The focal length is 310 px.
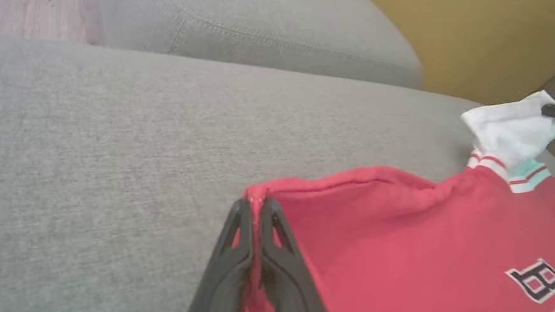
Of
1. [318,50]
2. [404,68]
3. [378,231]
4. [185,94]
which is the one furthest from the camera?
[404,68]

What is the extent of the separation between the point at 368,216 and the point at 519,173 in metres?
0.215

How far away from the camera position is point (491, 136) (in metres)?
0.299

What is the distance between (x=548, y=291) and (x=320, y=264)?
0.623 ft

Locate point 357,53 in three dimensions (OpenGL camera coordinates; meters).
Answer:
(0.130, 0.168, -0.536)

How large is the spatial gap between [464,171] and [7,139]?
321mm

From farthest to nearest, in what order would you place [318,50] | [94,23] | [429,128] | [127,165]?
[94,23] → [318,50] → [429,128] → [127,165]

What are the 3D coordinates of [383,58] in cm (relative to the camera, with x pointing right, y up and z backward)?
(18.5, 17.1, -57.5)

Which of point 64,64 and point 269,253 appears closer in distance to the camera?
point 269,253

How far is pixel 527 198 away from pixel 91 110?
357mm

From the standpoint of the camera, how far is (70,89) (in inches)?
6.82

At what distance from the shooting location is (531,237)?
0.830ft

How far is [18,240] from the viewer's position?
0.349 feet

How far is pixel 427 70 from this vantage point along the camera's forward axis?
2.358ft

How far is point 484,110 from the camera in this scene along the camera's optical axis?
309mm

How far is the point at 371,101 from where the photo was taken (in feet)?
1.079

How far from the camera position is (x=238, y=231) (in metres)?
0.087

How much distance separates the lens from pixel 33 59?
180 millimetres

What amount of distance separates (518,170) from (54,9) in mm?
1047

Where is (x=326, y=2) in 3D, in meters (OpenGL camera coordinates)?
(0.083, 0.259, -0.553)

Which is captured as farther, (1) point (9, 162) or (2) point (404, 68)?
(2) point (404, 68)

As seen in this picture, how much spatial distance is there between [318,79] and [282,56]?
154 mm

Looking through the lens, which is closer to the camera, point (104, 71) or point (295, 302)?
point (295, 302)
